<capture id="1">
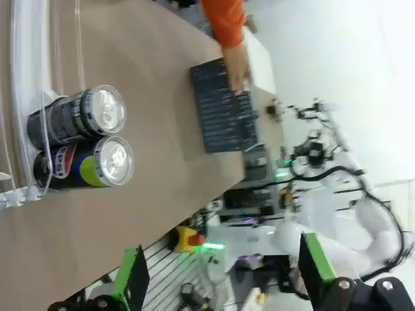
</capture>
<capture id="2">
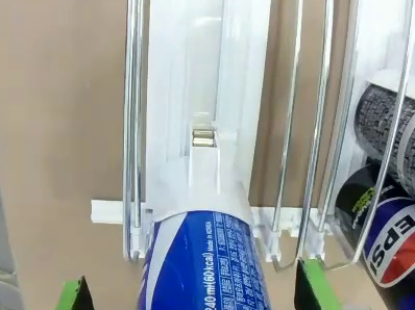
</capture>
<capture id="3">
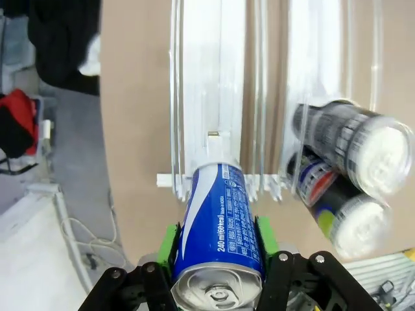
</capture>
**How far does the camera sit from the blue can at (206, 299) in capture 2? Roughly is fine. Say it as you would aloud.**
Eleven centimetres

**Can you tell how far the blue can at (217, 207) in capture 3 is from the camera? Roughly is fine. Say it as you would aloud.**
Thirteen centimetres

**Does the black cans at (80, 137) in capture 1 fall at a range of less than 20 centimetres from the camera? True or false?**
False

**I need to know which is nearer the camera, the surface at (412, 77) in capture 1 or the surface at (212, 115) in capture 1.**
The surface at (212, 115) in capture 1

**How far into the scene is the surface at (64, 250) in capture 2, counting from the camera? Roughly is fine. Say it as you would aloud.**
Twenty-five centimetres

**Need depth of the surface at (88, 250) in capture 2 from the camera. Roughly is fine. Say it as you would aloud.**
Twenty-five centimetres

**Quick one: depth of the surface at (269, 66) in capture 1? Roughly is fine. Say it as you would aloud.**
Three hundred seventy-eight centimetres

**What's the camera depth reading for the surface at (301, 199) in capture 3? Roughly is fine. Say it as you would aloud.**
Twenty-two centimetres

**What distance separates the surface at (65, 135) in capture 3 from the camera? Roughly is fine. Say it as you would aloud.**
One hundred seventeen centimetres

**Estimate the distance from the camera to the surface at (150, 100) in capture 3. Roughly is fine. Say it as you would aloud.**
Twenty-five centimetres

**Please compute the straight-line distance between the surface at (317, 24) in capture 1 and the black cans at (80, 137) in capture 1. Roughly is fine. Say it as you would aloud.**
Four hundred twenty-eight centimetres

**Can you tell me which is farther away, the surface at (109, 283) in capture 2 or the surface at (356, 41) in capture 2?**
The surface at (109, 283) in capture 2

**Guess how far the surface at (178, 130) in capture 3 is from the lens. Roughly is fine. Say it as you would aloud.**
Twenty-seven centimetres

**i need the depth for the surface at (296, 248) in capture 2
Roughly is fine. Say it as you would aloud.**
Twenty-five centimetres

